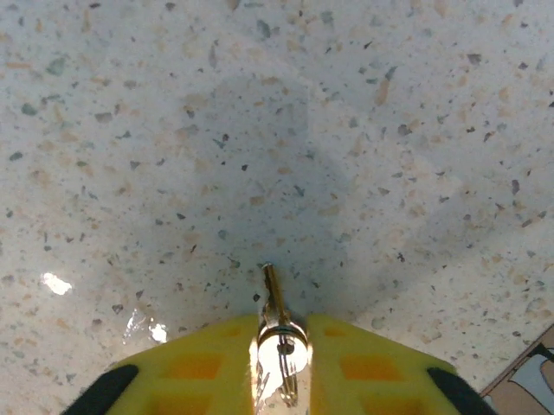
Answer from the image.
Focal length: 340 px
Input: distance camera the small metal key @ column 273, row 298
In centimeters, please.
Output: About 9.0 centimeters.
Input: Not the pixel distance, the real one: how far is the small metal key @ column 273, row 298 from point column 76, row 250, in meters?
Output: About 0.052 meters apart.
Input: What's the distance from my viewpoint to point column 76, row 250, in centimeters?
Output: Estimated at 8.4 centimeters.
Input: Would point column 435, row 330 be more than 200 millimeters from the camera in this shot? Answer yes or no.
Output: No.
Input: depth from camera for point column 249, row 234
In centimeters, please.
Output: Somewhere near 8.7 centimeters.
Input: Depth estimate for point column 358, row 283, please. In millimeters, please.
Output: Point column 358, row 283 sits about 93 millimeters away.
